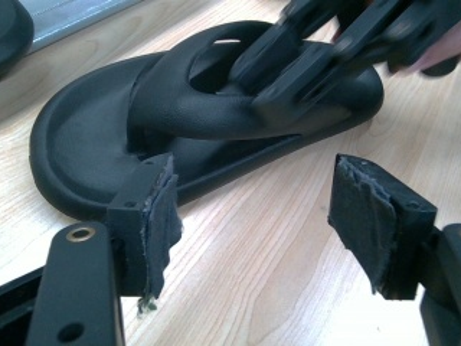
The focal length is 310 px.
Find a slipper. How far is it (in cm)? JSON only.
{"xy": [156, 104], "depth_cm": 16.7}
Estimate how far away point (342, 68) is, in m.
0.143
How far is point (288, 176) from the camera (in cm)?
23.2
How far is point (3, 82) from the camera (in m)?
0.209
